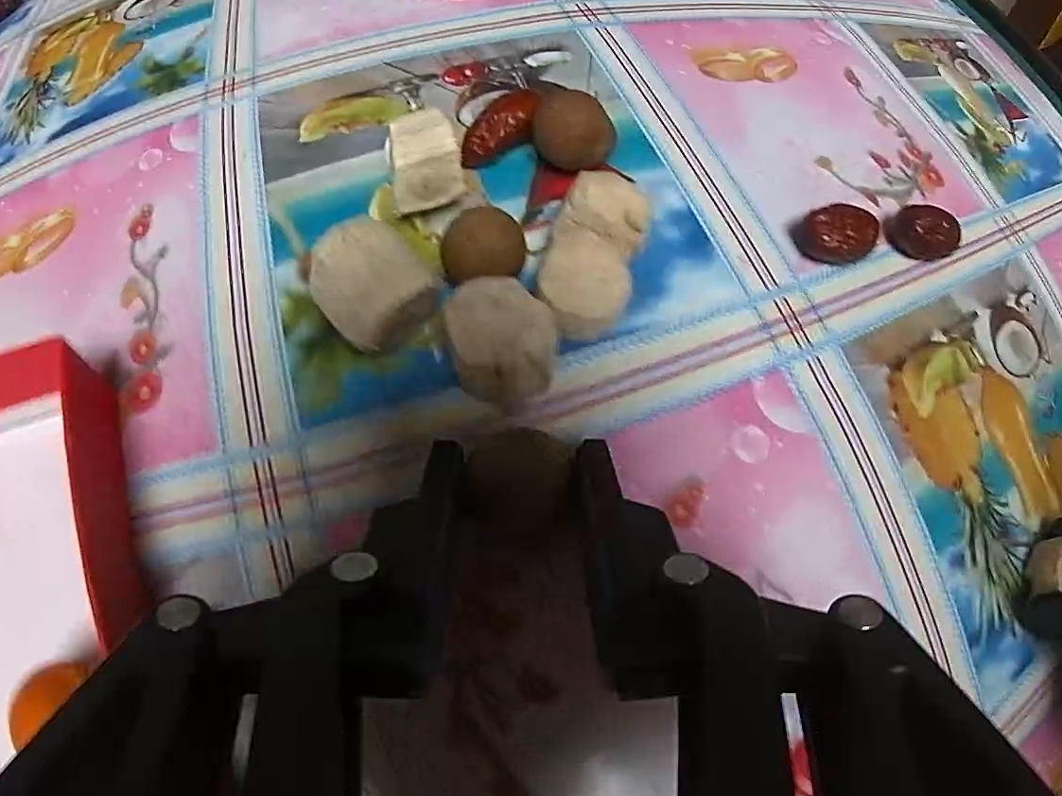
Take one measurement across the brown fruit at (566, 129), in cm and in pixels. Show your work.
Actual size ≈ 2.4 cm
Edges: (532, 129), (615, 129)
Apparent size = 615 - 532 = 83 px
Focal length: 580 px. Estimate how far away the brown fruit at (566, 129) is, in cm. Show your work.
Depth = focal length * actual size / apparent size = 580 * 2.4 / 83 = 16.8 cm
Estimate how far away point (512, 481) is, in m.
0.116
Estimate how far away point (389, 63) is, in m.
0.197
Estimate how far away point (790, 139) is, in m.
0.191
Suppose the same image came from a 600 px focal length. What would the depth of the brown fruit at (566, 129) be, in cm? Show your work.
Depth = focal length * actual size / apparent size = 600 * 2.4 / 83 = 17.3 cm
